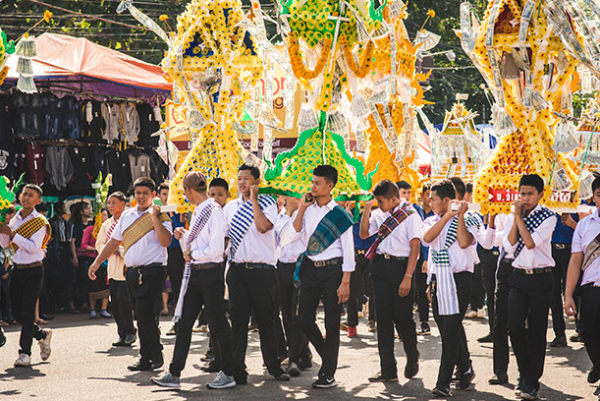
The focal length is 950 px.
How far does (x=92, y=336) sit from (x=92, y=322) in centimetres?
203

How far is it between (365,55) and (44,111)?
8.83m

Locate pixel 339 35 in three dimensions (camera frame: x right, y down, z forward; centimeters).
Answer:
(39, -163, 947)

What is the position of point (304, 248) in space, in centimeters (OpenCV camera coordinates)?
(4, 43, 865)

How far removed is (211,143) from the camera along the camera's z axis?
1049 centimetres

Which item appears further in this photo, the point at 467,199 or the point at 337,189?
the point at 467,199

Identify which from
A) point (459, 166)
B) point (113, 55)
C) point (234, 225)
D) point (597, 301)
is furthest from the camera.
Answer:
point (113, 55)

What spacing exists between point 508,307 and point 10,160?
35.9 ft

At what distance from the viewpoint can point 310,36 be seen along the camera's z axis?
937cm

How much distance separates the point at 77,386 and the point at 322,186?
2.81 meters

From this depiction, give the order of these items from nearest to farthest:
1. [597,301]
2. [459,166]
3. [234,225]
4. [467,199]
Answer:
[597,301] → [234,225] → [467,199] → [459,166]

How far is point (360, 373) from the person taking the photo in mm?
9108

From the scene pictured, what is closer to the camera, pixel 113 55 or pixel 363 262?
pixel 363 262

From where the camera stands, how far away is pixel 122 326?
11.3 meters

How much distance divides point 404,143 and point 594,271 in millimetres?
5539

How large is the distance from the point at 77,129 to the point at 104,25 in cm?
931

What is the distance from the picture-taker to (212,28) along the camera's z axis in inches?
421

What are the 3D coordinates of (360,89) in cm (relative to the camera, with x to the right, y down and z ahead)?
(63, -115, 989)

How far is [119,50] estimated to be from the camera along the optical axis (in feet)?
83.3

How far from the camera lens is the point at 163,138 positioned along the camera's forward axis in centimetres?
1345

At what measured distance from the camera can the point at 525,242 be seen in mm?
7647

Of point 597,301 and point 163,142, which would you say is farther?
point 163,142

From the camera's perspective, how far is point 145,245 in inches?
363
